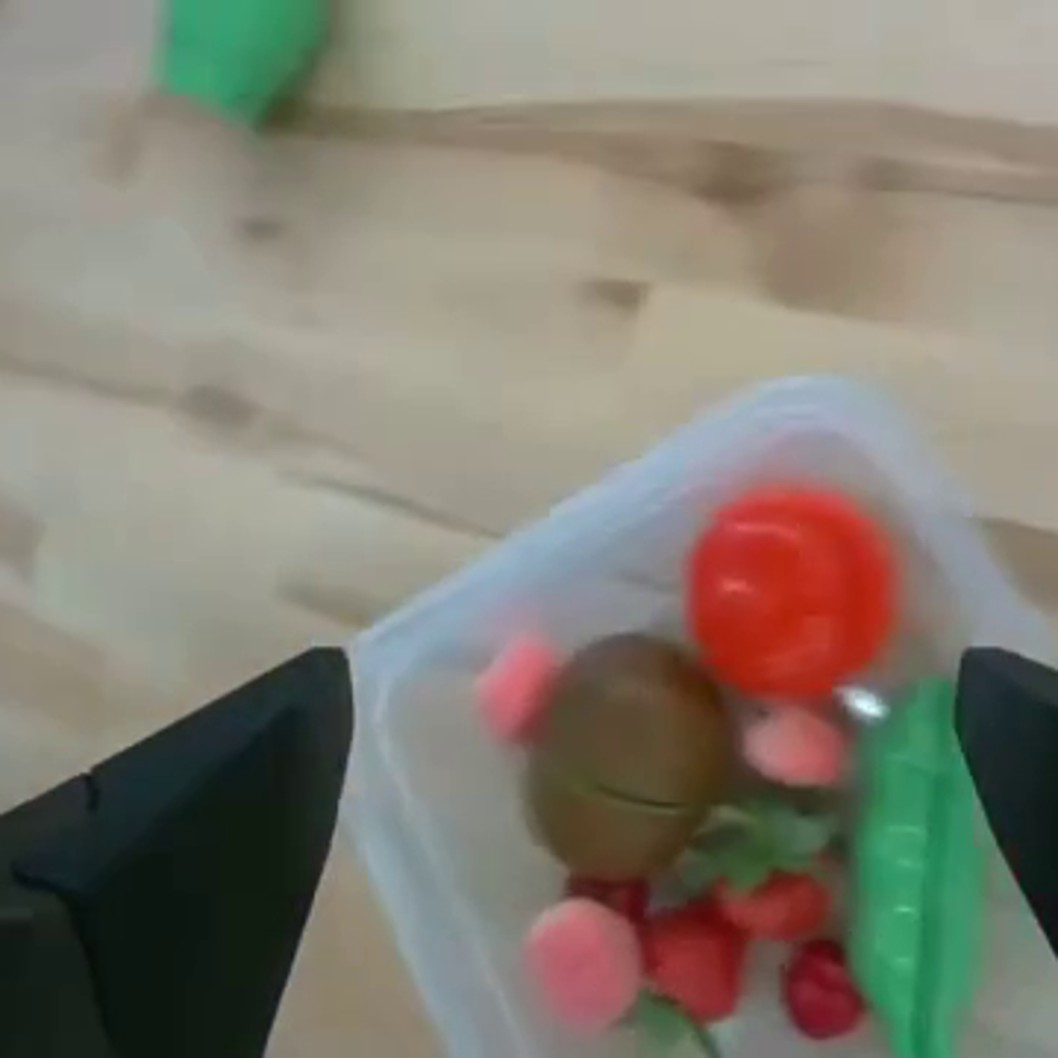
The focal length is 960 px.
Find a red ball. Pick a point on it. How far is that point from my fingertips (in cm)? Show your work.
Where the fingertips would meet: at (688, 694), depth ~ 10.9 cm
Red ball: at (792, 589), depth ~ 22.5 cm
Forward = object depth - fingertip depth = 22.5 - 10.9 = 11.6 cm
Right of the fingertips ~ 3.6 cm
Down from the fingertips ~ -0.5 cm
Straight-line distance = sqrt(forward**2 + right**2 + down**2) = sqrt(11.6**2 + 3.6**2 + (-0.5)**2) = 12.2 cm
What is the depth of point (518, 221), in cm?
30.5
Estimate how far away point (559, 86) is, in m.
0.299
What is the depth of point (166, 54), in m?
0.313
